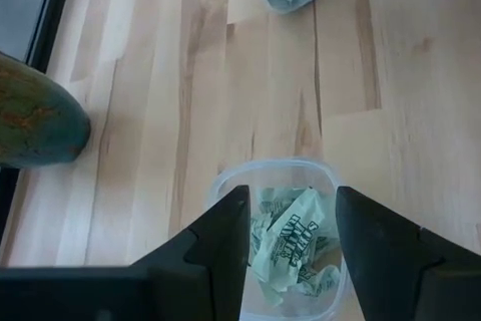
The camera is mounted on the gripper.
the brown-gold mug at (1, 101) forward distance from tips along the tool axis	15.0 cm
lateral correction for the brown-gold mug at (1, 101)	Left
